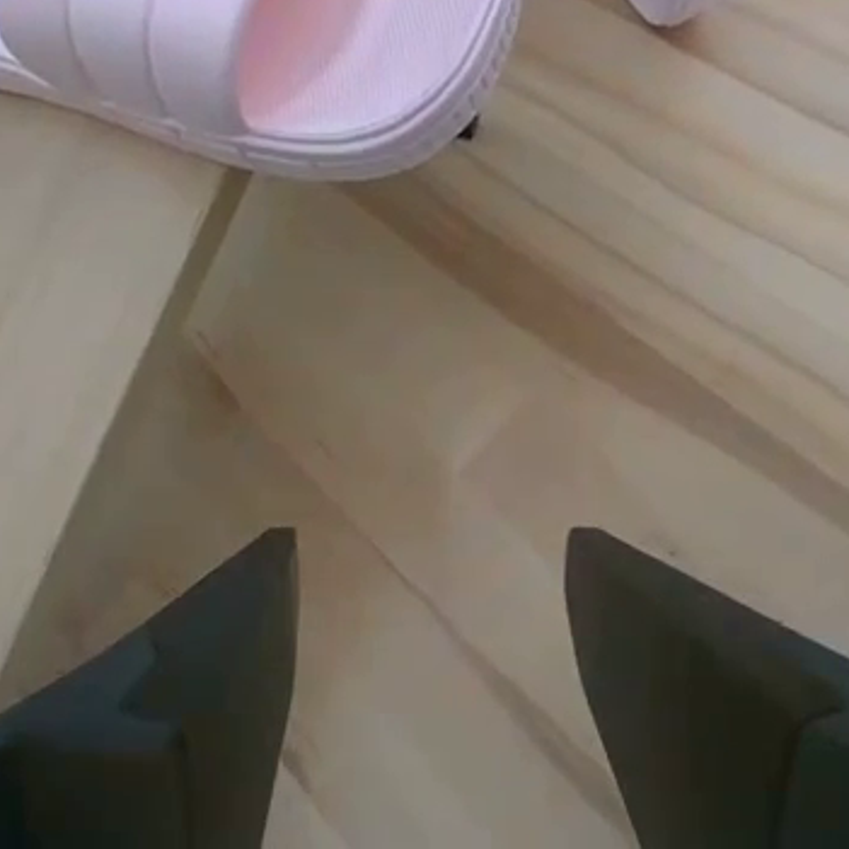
The vertical component of the pale pink foam slide at 313,78's offset from the gripper axis, in the wrist image, is 2.7 in up.
From the lens, the pale pink foam slide at 313,78 is about 8.0 in away.
